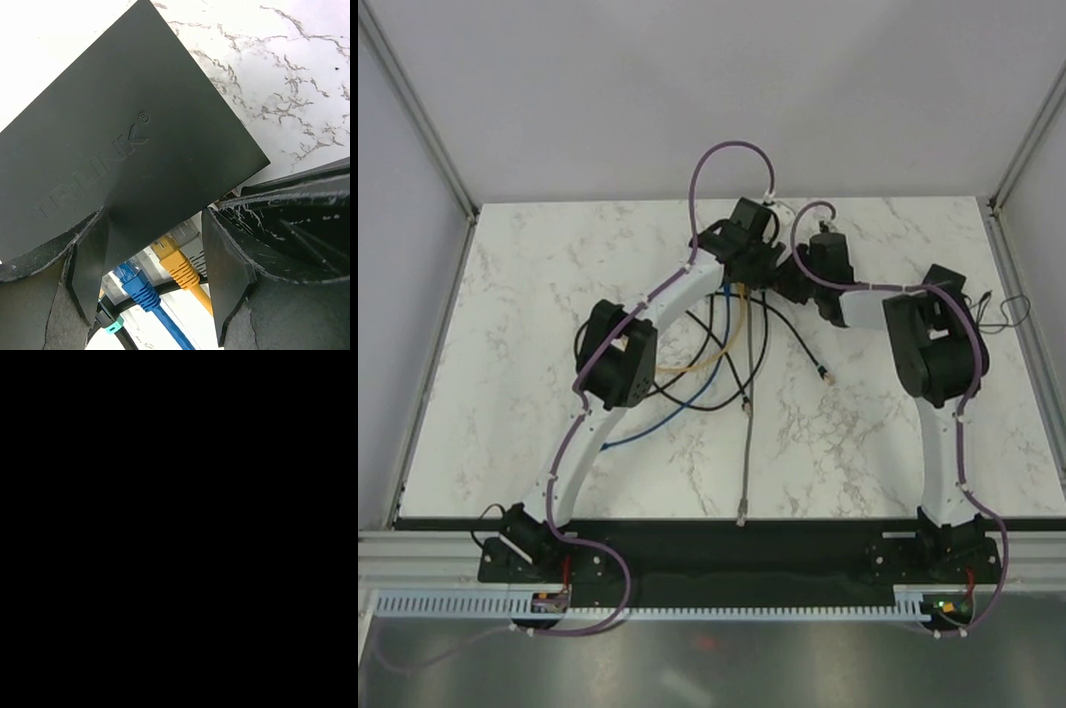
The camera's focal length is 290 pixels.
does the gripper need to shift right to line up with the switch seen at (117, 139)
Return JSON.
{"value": false}
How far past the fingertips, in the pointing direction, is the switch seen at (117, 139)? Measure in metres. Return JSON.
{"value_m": 0.026}
